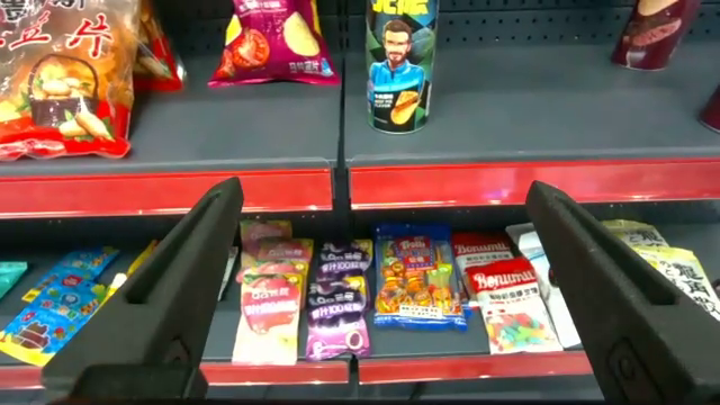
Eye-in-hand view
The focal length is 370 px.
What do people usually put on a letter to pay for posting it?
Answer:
A postage stamp
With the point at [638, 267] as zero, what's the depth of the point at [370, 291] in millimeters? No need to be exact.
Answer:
618
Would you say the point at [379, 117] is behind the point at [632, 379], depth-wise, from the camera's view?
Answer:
Yes
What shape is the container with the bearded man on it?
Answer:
A tall cylinder
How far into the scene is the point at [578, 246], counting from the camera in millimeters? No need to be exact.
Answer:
100
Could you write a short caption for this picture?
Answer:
A robot gripper reaches toward store shelves stocked with colourful packs of snacks and candy.
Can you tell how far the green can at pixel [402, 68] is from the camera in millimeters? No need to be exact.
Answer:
337
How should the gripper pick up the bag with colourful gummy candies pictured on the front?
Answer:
Pinch the soft bag gently by its upper part and lift it straight up so it doesn't tear.
